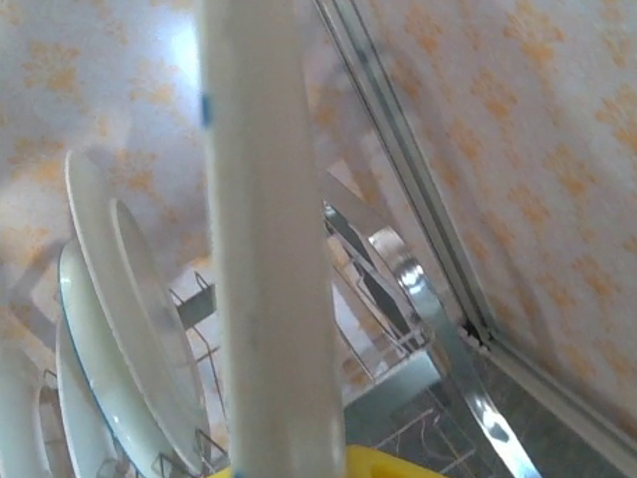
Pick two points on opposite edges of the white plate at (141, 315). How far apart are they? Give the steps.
Actual span: about 21.7 cm
Edge pixels: (75, 153), (202, 463)
Apparent span = sqrt((202 - 75)^2 + (463 - 153)^2) = 335 px
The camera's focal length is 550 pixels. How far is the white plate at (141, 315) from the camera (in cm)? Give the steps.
Depth = focal length * actual span / apparent span = 550 * 21.7 / 335 = 35.6 cm
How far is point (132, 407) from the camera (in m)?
0.337
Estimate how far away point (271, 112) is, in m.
0.060
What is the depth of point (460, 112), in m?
0.537
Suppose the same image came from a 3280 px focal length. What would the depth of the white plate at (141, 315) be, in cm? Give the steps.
Depth = focal length * actual span / apparent span = 3280 * 21.7 / 335 = 212.5 cm
